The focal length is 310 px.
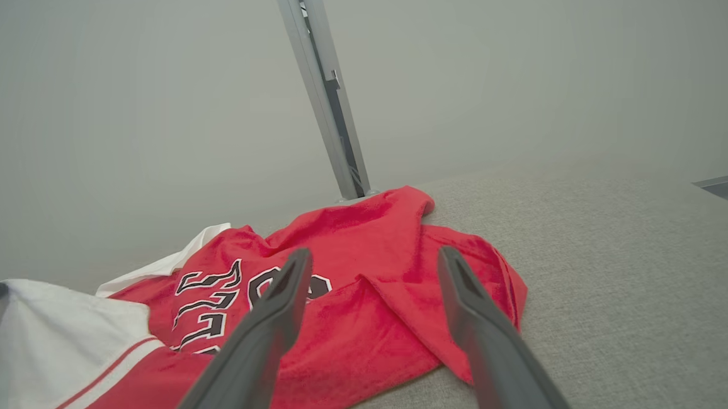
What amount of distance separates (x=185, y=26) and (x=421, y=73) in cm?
43.0

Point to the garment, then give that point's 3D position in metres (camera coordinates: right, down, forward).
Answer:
(358, 335), at (-0.003, 0.077, 0.178)

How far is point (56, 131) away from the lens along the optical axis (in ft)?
2.051

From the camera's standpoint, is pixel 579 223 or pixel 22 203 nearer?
pixel 579 223

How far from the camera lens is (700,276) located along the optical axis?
183 mm

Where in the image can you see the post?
[324, 90]

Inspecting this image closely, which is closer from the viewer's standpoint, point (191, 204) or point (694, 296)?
point (694, 296)

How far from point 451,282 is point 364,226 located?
23.1cm

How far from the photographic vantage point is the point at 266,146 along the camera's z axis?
2.172ft

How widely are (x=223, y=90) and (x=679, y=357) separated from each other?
0.703 meters

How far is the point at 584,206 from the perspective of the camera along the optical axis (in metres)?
0.275

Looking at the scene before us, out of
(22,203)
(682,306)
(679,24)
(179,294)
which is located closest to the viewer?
(682,306)

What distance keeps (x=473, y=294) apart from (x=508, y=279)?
12.9 centimetres

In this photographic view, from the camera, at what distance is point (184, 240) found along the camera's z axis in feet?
2.444

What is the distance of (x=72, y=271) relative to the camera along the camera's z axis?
76.6 centimetres

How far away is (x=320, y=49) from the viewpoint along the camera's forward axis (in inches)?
23.44

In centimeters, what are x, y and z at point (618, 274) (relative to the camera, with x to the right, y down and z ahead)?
(17.0, 4.7, 19.7)

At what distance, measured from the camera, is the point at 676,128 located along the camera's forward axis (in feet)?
2.114

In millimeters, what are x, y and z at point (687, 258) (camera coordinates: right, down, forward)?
(221, 36, 197)
